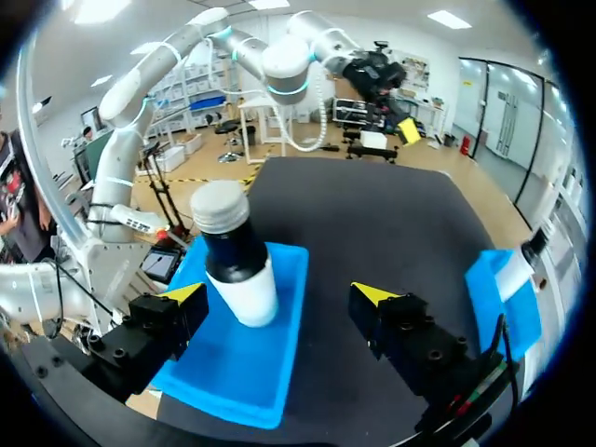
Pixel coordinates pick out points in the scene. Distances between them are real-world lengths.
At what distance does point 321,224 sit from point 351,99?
3.79 m

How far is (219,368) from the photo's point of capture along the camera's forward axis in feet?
0.62

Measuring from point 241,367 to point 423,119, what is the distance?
496.0 cm

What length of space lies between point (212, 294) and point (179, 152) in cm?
269.7

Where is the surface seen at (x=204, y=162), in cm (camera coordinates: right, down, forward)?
(-110.3, -74.1, 239.8)

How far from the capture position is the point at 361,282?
0.29 metres

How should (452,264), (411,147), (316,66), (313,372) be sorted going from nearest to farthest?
1. (313,372)
2. (452,264)
3. (411,147)
4. (316,66)

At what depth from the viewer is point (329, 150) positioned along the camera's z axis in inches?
99.48

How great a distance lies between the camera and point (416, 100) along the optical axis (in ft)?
9.82

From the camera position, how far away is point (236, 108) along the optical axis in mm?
3353

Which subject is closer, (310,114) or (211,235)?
(211,235)

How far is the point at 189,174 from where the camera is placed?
218.2 centimetres

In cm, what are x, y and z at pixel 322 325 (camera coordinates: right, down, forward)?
(5.0, 15.0, 24.3)

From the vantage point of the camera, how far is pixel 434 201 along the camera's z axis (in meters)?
0.44

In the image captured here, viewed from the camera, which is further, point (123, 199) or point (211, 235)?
point (123, 199)

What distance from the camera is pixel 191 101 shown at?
348.3 cm

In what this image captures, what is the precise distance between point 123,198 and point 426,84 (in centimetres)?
505.1

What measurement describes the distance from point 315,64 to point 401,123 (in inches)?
156.57

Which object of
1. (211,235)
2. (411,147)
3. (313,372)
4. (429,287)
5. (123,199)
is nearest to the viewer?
(211,235)

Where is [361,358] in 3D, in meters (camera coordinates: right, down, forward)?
(0.099, 0.188, 0.198)

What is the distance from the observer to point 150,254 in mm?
838

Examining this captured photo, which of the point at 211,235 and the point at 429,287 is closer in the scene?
the point at 211,235

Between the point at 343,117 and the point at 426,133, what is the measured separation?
2.03 m
